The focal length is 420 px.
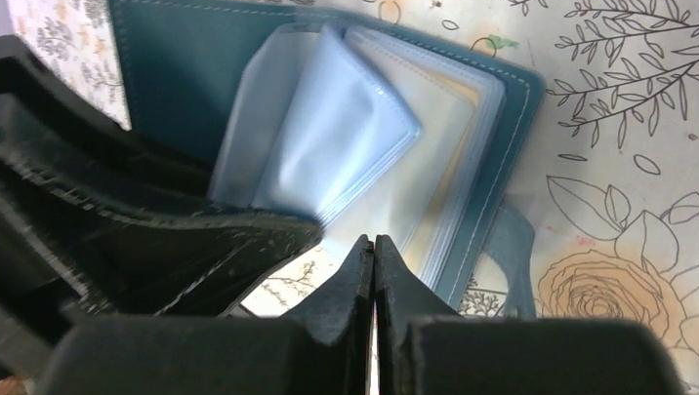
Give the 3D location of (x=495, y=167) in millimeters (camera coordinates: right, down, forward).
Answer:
(47, -10, 133)

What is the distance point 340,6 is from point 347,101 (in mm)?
40

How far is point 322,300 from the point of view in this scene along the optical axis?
0.089 metres

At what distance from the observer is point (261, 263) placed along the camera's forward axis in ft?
0.568

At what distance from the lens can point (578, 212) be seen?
122mm

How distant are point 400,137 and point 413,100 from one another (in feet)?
0.044

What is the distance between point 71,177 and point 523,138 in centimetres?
12.3

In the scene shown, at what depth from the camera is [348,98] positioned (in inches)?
6.12

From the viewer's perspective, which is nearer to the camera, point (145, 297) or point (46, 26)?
point (145, 297)

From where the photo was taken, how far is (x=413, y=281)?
0.100m

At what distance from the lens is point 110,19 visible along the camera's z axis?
0.467ft

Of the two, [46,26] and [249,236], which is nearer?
[249,236]

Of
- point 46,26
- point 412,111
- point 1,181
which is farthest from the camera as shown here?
point 46,26

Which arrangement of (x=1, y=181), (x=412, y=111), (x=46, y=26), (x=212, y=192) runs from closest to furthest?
(x=1, y=181)
(x=412, y=111)
(x=212, y=192)
(x=46, y=26)

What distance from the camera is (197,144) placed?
0.175m

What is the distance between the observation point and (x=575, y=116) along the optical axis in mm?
115

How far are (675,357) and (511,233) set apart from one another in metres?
0.057

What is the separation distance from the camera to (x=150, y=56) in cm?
15.3

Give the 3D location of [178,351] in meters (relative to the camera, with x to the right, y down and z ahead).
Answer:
(-0.013, 0.012, 0.033)

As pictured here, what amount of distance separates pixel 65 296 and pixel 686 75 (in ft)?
0.569

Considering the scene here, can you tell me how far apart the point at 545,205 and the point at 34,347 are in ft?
0.497

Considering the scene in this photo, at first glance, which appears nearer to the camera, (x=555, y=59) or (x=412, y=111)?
(x=555, y=59)

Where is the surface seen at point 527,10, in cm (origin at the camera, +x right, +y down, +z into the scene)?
(5.1, -5.4, 11.6)
